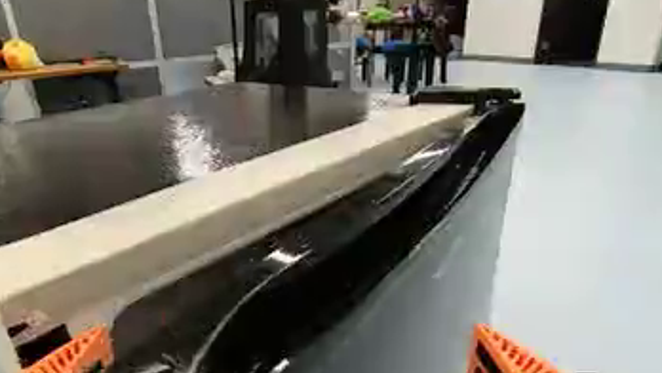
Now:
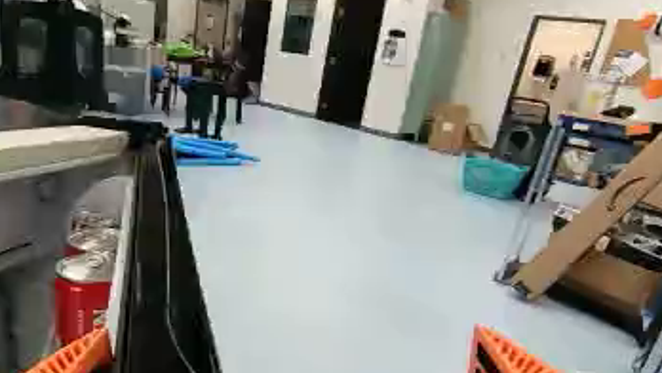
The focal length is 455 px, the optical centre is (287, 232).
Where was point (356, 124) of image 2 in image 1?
[591, 62]
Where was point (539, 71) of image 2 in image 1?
out of view
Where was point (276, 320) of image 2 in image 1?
[537, 300]
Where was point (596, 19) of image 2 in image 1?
out of view
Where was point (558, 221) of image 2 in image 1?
out of view
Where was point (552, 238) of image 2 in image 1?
out of view
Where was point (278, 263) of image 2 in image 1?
[524, 234]
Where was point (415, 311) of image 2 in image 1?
out of view
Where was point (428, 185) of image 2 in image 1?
out of view
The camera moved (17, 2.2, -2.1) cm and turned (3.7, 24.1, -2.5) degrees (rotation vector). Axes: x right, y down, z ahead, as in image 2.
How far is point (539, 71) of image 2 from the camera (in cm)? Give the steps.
Same point in image 1: out of view, so can't triangulate
Depth: about 578.4 cm
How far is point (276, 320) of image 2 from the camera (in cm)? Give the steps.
Same point in image 1: (537, 300)
Lens distortion: small
Without the rotation = (537, 300) rotated by (-3.7, -24.1, 2.5) degrees = (322, 326)
Shift in x = 322 - 276 = 46 px
Pixels from centre = 322 - 287 = 35 px
Depth = (focal length * move right - pixels from centre * move ahead) / shift = (455 * 17 - 35 * (-2.1)) / 46 = (7735 - (-73.5)) / 46 = 7808.5 / 46 = 169.8 cm
